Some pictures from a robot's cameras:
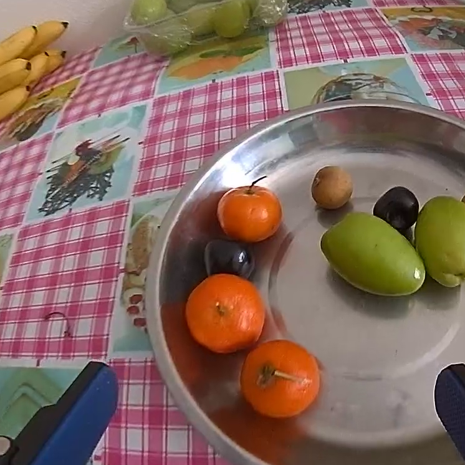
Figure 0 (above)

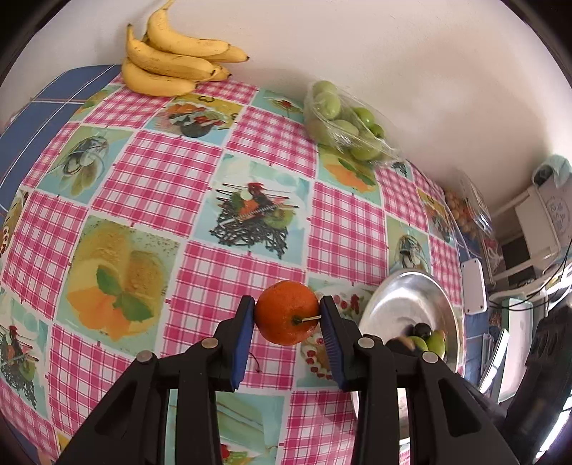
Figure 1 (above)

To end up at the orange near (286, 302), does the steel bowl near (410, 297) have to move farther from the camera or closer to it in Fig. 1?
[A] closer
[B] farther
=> A
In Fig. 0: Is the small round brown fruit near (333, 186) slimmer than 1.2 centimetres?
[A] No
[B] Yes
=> A
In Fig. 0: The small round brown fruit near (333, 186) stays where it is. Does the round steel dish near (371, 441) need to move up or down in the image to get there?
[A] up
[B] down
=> A
